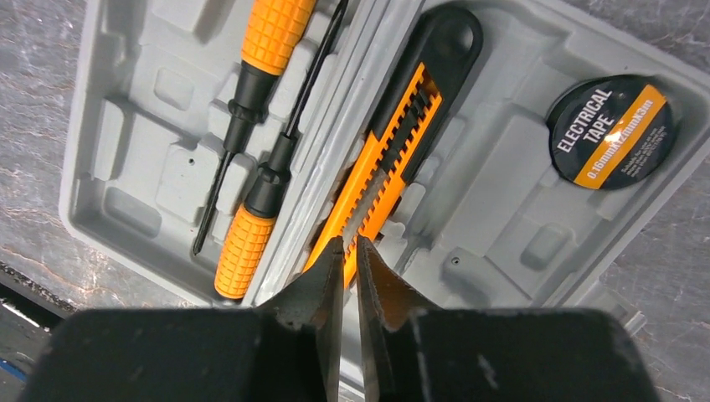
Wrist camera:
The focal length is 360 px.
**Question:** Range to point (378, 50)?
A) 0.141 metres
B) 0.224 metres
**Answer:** A)

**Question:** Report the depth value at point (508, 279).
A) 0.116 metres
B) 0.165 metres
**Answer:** B)

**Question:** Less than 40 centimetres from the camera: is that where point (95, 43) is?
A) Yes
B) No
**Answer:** A)

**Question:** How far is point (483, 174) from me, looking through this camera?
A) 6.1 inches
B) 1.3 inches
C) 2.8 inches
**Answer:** A)

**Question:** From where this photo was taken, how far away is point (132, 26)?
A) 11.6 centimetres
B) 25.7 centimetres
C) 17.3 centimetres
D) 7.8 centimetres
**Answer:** C)

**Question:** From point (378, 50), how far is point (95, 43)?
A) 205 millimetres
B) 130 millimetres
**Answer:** B)

